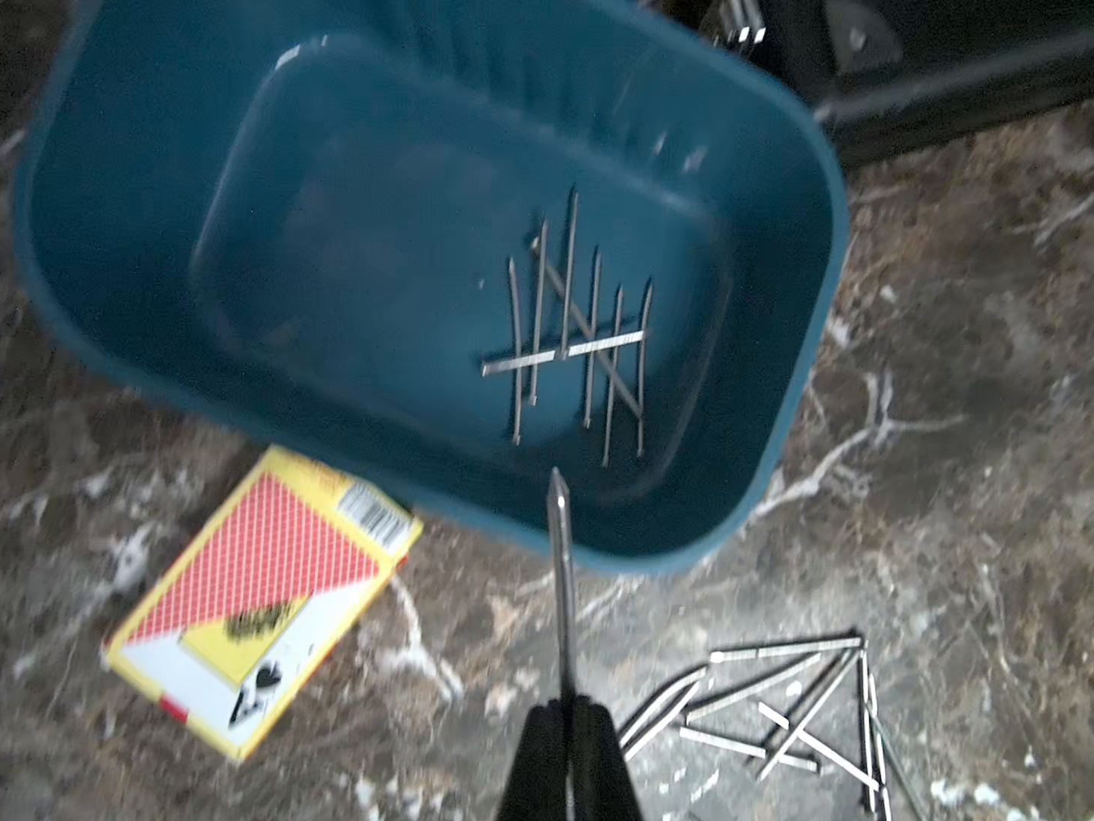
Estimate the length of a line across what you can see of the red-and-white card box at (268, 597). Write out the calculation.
Physical size ≈ 6.6 cm
Edges: (194, 538), (333, 649)
Size in pixels = sqrt((333 - 194)^2 + (649 - 538)^2) = 178 px
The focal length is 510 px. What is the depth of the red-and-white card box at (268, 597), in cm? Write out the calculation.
Depth = focal length * physical size / size in pixels = 510 * 6.6 / 178 = 18.9 cm
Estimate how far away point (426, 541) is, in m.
0.222
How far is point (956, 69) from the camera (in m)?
0.183
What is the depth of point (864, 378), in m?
0.244
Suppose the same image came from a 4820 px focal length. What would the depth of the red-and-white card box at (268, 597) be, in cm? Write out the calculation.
Depth = focal length * physical size / size in pixels = 4820 * 6.6 / 178 = 178.7 cm
